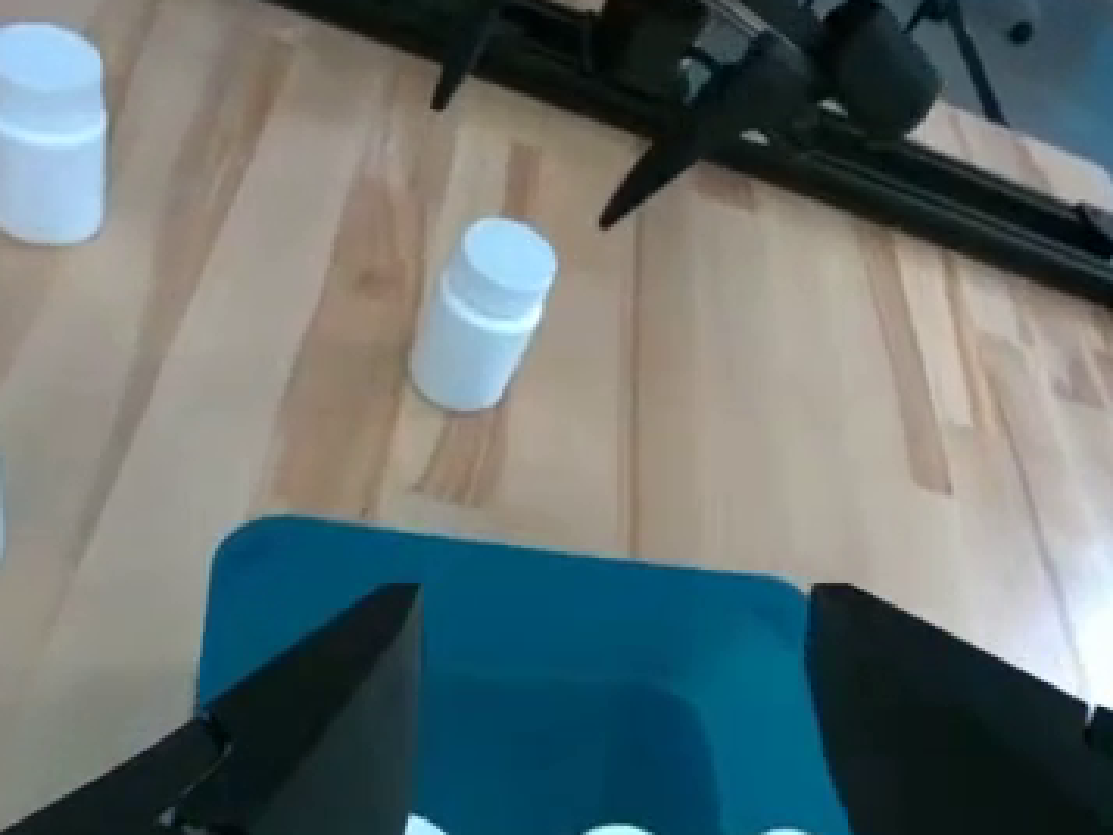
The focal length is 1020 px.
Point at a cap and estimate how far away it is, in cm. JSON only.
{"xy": [45, 66], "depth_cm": 33.9}
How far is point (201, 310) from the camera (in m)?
0.387
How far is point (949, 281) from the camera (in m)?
0.590
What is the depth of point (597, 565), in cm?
30.1
